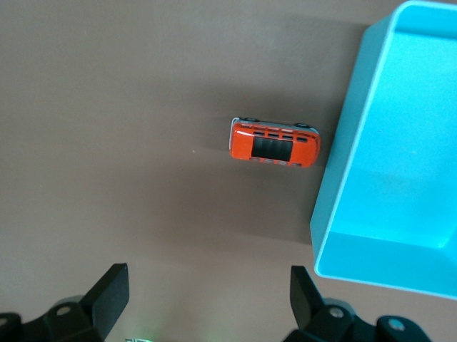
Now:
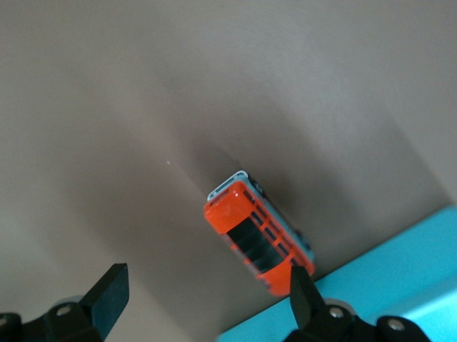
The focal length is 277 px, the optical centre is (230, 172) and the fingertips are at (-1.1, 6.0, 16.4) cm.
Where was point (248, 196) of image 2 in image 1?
[245, 126]
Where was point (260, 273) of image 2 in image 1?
[288, 161]
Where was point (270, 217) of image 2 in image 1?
[268, 127]
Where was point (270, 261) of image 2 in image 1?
[285, 149]
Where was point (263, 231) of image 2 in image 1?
[268, 136]
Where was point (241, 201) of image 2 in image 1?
[244, 132]
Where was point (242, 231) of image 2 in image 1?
[256, 147]
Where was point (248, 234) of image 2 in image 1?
[260, 145]
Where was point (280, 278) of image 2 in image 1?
[300, 154]
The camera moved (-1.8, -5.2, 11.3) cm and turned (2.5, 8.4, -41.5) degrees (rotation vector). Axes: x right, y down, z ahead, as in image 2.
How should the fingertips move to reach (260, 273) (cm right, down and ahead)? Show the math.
In image 1: (288, 161)
Lens distortion: small
Without the rotation = (288, 161) rotated by (-2.5, -8.4, 41.5) degrees = (239, 199)
Parallax in y = 199 - 273 = -74 px
Pixels from centre = 199 - 172 = 27 px
Depth = (focal length * move down - pixels from centre * move ahead) / parallax = (277 * (-5.2) - 27 * 11.3) / (-74) = (-1440.4 - 305.1) / (-74) = -1745.5 / (-74) = 23.6 cm
Right of the camera = (x - centre x) * depth / focal length = (260 - 230) * 23.6 / 277 = 2.6 cm
Down from the camera = (y - centre y) * depth / focal length = (273 - 172) * 23.6 / 277 = 8.6 cm
From the fingertips = (right, down, depth) - fingertips = (2.6, 8.6, 23.6) - (-1.1, 6.0, 16.4) = (3.7, 2.6, 7.2) cm
Between the fingers? no
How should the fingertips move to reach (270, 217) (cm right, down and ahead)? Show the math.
In image 1: (268, 127)
Lens distortion: small
Without the rotation = (268, 127) rotated by (-2.5, -8.4, 41.5) degrees = (246, 161)
Parallax in y = 161 - 217 = -56 px
Pixels from centre = 161 - 172 = -11 px
Depth = (focal length * move down - pixels from centre * move ahead) / parallax = (277 * (-5.2) - (-11) * 11.3) / (-56) = (-1440.4 - (-124.3)) / (-56) = -1316.1 / (-56) = 23.5 cm
Right of the camera = (x - centre x) * depth / focal length = (270 - 230) * 23.5 / 277 = 3.4 cm
Down from the camera = (y - centre y) * depth / focal length = (217 - 172) * 23.5 / 277 = 3.8 cm
From the fingertips = (right, down, depth) - fingertips = (3.4, 3.8, 23.5) - (-1.1, 6.0, 16.4) = (4.5, -2.2, 7.1) cm
Between the fingers? no
